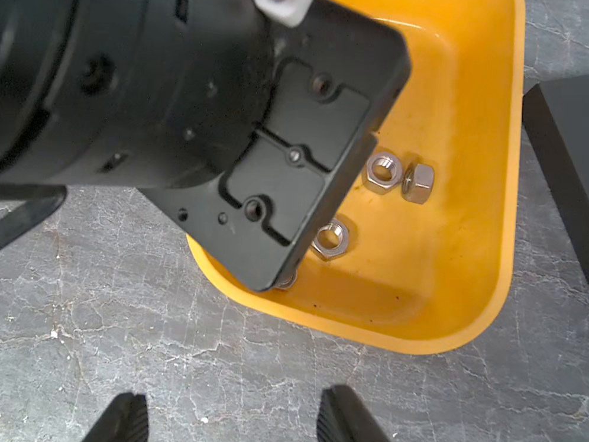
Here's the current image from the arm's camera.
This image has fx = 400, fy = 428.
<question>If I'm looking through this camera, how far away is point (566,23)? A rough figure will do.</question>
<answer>34 cm</answer>
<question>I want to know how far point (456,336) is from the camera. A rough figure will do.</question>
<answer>20 cm</answer>
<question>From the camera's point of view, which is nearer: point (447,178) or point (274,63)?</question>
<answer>point (274,63)</answer>
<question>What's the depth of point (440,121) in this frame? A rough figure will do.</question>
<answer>30 cm</answer>
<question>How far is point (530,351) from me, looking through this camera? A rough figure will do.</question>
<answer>27 cm</answer>
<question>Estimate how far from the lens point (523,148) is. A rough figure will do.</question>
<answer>31 cm</answer>
